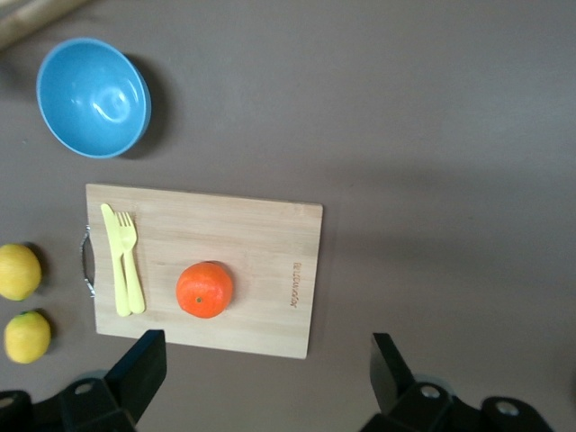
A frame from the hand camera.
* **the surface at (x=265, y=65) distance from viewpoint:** 44.0 centimeters.
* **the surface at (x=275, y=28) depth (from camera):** 42.9 centimeters.
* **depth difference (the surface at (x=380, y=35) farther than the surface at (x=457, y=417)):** 32.4 centimeters.
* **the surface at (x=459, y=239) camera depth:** 48.2 centimeters.
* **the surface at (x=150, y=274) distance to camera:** 51.4 centimeters.
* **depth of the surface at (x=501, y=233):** 47.7 centimeters.
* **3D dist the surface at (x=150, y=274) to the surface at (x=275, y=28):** 38.0 centimeters.
